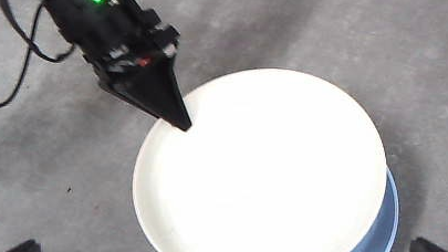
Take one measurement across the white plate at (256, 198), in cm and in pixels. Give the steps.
Physical size: about 19.6 cm
Edges: (133, 179), (385, 179)
Apparent size = 385 - 133 = 252 px
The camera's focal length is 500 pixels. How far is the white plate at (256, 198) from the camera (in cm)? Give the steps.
Distance = focal length * physical size / apparent size = 500 * 19.6 / 252 = 38.9 cm
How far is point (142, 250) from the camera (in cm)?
46.4
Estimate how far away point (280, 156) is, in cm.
40.9
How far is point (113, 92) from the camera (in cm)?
40.2
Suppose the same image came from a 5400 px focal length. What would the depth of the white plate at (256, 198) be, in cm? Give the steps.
Distance = focal length * physical size / apparent size = 5400 * 19.6 / 252 = 420.0 cm
